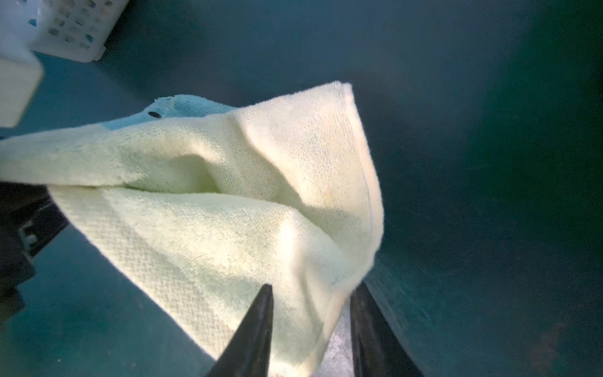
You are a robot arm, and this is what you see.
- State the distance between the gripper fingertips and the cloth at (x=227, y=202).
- 0.065 m
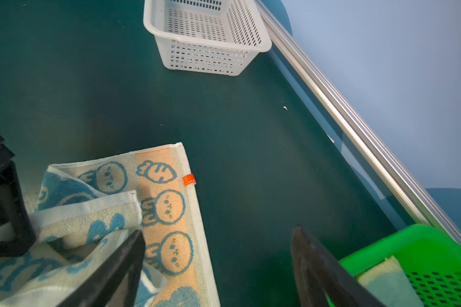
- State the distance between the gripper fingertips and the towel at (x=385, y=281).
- 0.332 m
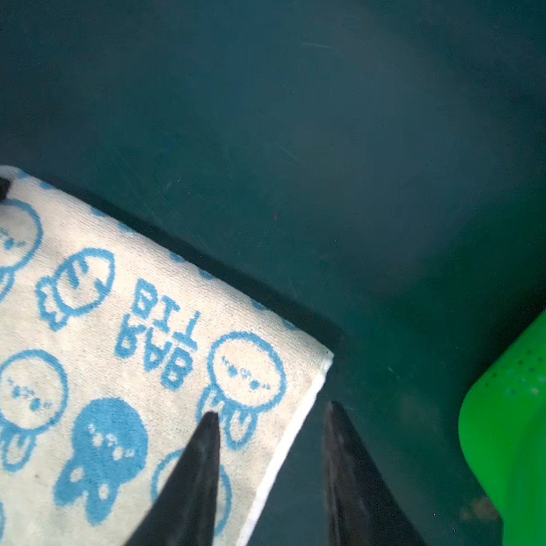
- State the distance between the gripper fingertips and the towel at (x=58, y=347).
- 0.157 m
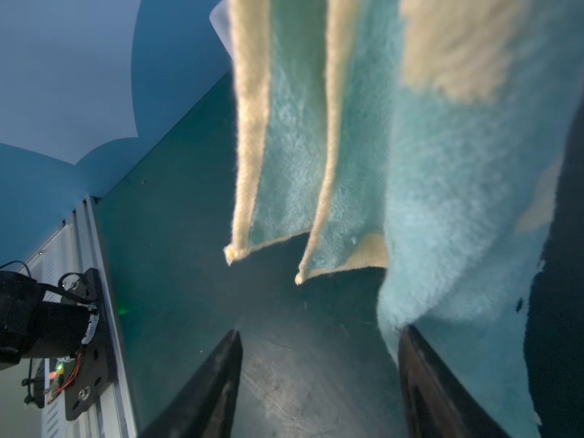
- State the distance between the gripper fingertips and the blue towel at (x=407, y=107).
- 0.084 m
